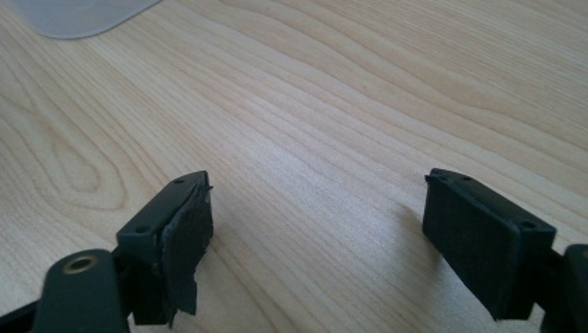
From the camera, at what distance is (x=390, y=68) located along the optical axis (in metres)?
0.14

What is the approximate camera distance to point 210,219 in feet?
0.34

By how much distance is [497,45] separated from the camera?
0.15 metres

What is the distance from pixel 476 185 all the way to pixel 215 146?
0.09 m

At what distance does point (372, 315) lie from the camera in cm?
9.2

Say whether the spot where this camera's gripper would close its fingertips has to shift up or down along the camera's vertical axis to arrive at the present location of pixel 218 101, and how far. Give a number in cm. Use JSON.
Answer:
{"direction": "up", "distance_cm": 3.5}

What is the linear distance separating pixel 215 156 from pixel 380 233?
6.9 centimetres

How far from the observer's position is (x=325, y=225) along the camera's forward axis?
0.11 metres

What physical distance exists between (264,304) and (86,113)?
0.11 metres

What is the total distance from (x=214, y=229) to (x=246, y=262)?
0.02m

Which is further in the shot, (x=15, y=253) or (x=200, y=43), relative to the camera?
(x=200, y=43)

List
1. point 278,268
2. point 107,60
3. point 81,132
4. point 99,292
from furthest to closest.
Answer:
point 107,60, point 81,132, point 278,268, point 99,292

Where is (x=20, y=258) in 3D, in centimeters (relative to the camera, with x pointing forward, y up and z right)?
(10.1, -3.1, -9.2)

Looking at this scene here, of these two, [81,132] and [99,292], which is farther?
[81,132]

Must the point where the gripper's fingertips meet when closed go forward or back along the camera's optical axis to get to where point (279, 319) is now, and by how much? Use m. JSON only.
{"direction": "back", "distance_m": 0.021}

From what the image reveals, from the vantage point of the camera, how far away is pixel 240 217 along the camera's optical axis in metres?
0.11

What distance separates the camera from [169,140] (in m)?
0.12

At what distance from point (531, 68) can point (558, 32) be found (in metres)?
0.04

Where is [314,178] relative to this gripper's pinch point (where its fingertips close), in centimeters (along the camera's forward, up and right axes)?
(0.3, 0.2, -0.1)

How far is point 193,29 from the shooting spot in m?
0.16

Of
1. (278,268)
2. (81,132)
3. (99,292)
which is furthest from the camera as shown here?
(81,132)

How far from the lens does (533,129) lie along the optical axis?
0.412 ft

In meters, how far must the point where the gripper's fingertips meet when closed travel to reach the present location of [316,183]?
0.002

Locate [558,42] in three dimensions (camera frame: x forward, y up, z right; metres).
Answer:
(0.152, 0.063, 0.134)

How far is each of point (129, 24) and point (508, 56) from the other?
0.20 m

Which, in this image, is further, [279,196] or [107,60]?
[107,60]

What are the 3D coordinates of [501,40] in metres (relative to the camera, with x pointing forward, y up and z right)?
(0.152, 0.064, 0.106)
